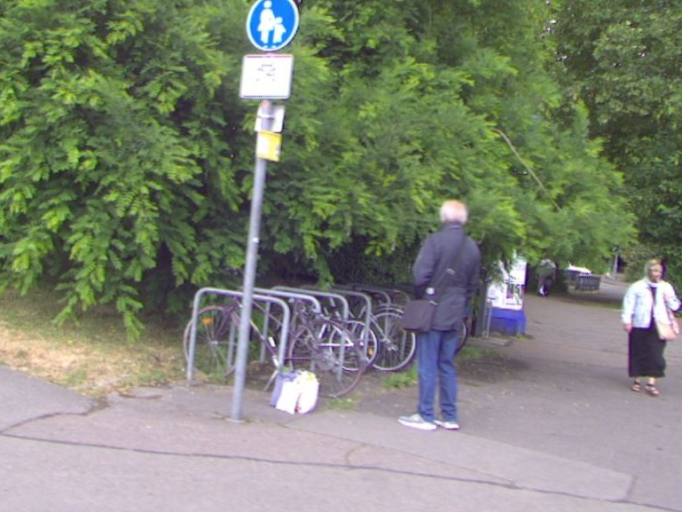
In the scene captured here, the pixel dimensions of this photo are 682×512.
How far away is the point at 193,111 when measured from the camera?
7.93 m

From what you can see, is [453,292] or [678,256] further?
[678,256]

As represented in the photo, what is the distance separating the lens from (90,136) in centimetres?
757

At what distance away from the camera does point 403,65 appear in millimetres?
11016

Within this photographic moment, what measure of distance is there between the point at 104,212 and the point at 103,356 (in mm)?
1249

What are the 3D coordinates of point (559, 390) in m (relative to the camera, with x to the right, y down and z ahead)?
(2.45, 1.48, 10.61)

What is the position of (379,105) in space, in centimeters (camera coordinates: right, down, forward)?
(38, -155, 947)

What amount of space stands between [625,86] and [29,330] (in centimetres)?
2450

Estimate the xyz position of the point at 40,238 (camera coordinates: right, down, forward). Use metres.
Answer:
(-2.67, -0.15, 7.49)

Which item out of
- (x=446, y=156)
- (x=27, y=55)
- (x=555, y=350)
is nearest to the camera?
(x=27, y=55)

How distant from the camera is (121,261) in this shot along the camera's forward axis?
805 centimetres

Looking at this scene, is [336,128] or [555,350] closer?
[336,128]

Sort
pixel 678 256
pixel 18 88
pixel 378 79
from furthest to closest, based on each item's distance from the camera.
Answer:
pixel 678 256 → pixel 378 79 → pixel 18 88

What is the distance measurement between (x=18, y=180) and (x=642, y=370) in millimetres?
7907

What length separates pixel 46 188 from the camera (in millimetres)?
7718

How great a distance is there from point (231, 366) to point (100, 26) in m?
3.47

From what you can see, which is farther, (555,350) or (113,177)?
(555,350)

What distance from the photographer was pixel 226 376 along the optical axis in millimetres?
8096

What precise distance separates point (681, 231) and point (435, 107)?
17.9 m

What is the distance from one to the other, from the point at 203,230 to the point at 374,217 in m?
1.83

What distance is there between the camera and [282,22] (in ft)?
21.1

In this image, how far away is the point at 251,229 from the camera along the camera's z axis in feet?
29.1

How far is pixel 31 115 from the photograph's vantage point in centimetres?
737
